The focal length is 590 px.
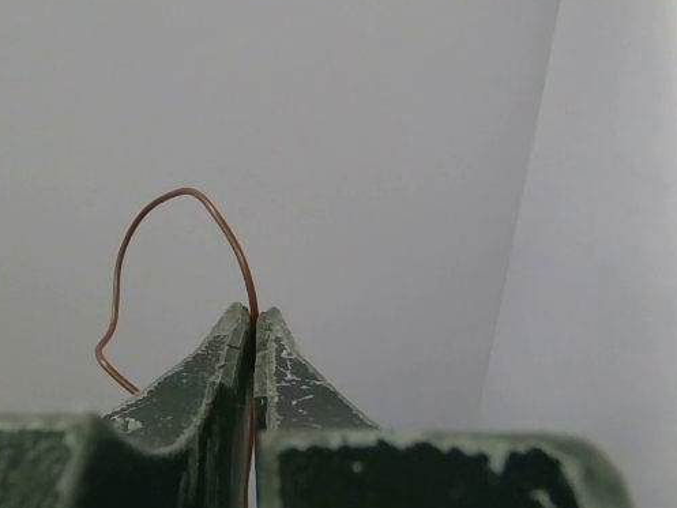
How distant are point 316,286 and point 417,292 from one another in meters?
0.176

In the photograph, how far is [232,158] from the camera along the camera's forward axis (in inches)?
26.31

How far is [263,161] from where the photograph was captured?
2.265ft

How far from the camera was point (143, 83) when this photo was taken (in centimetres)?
59.5

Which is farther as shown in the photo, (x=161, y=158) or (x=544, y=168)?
(x=544, y=168)

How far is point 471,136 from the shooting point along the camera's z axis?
0.849 m

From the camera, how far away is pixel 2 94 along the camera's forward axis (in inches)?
20.80

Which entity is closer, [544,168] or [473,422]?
[544,168]

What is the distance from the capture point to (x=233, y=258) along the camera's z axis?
69.6 centimetres

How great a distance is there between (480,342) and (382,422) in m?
0.212

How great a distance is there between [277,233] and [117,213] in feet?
0.645

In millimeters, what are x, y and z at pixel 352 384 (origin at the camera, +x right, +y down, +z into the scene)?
(18, 190, 865)

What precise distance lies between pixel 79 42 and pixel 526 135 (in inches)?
25.15

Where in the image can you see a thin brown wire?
[187,191]

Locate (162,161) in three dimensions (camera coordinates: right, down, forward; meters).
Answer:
(-0.193, -0.101, 0.628)

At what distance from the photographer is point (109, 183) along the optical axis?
0.604 m

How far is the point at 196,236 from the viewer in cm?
66.5
